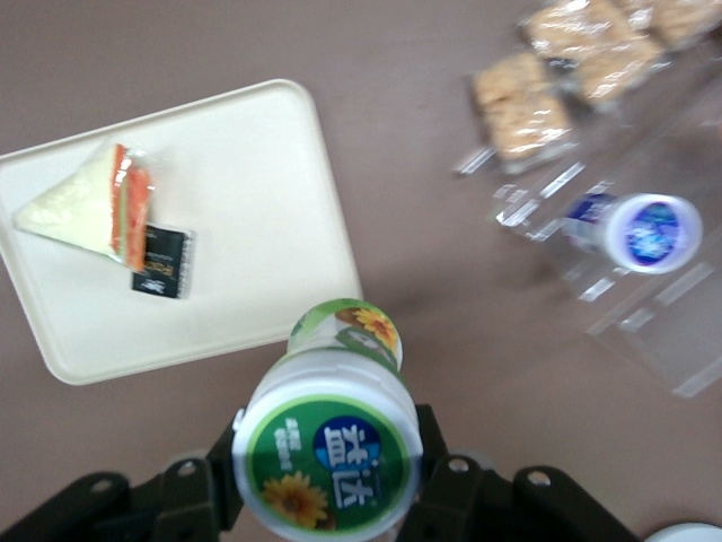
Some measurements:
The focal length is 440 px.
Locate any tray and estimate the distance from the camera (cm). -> [248, 203], 46.8 centimeters
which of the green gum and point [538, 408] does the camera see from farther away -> point [538, 408]
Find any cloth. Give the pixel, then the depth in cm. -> Not in this picture.
